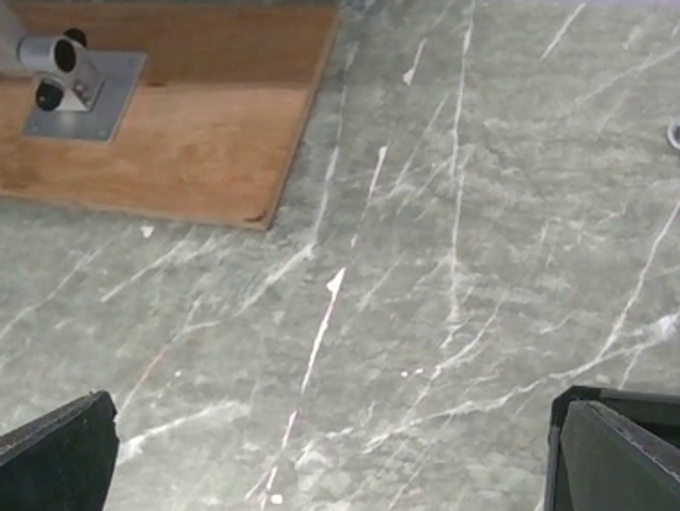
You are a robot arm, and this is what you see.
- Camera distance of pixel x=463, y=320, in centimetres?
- 54.2cm.
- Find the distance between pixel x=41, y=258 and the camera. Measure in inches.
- 26.5in.
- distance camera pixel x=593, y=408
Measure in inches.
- 5.2in.
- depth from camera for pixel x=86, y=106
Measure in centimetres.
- 71.2cm.
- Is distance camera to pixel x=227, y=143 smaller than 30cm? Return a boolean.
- False
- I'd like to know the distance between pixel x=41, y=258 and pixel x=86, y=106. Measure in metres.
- 0.144m.
